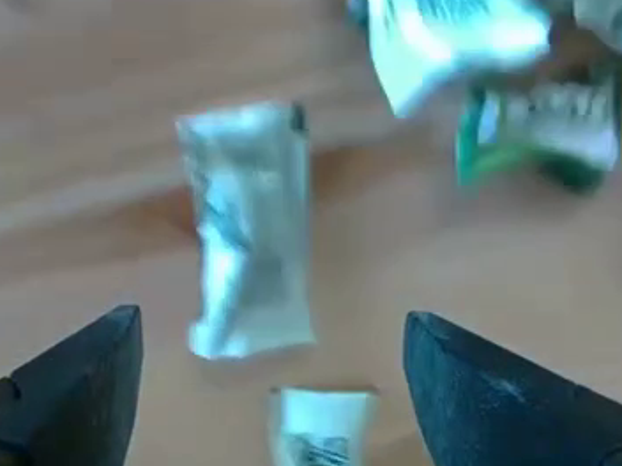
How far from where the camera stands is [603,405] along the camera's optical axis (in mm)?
75

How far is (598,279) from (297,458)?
4.04 inches

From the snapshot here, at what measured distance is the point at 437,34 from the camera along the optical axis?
0.107m

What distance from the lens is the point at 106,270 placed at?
137mm

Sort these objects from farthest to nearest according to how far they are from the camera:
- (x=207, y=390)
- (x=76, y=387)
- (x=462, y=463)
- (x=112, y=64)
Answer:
(x=207, y=390)
(x=112, y=64)
(x=462, y=463)
(x=76, y=387)

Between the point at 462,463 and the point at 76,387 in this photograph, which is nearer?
the point at 76,387

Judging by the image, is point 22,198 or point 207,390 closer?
point 22,198

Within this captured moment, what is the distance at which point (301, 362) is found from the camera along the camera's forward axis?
0.529 feet

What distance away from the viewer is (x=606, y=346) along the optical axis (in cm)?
19.0

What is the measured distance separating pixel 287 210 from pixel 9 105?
0.222ft

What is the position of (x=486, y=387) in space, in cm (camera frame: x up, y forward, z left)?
(-2.1, 8.3, -2.4)

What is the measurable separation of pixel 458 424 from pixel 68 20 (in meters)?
0.110

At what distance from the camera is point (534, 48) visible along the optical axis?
103mm

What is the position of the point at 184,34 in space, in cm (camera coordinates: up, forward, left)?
(4.5, 12.6, 2.9)

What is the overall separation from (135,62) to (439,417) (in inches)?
3.76

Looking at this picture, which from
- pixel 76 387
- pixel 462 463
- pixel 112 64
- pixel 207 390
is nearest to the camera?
pixel 76 387

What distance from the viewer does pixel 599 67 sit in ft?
0.514

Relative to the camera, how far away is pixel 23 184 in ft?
0.412

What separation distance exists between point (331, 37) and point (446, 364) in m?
0.081

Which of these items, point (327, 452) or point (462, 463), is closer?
point (462, 463)

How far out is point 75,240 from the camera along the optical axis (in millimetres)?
133

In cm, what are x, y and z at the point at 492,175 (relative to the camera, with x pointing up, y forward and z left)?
(1.5, 15.9, -4.7)

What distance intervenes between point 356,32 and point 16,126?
3.20 inches
